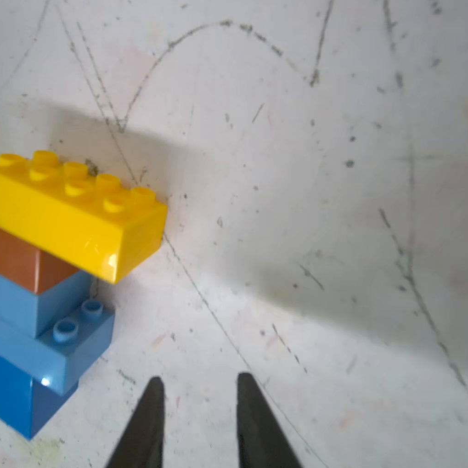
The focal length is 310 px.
on the wrist cam picture how far up or down is the small light blue brick located at x=33, y=312 from where the fingers aim

Approximately 3 mm up.

Needed: the hand-frame displacement taking the fingertips to the brown brick located at x=12, y=256.

You'd move 72 mm left, 22 mm up and 37 mm forward.

what move, relative to the hand itself, reaches the yellow brick located at x=97, y=224

The yellow brick located at x=97, y=224 is 33 mm left, 42 mm up and 25 mm forward.

How far to go forward till I'm level with the small light blue brick located at x=33, y=312?

The small light blue brick located at x=33, y=312 is 30 mm ahead.

Please report the left/right offset of the small light blue brick located at x=33, y=312 from the gripper.

Maybe 65 mm left.

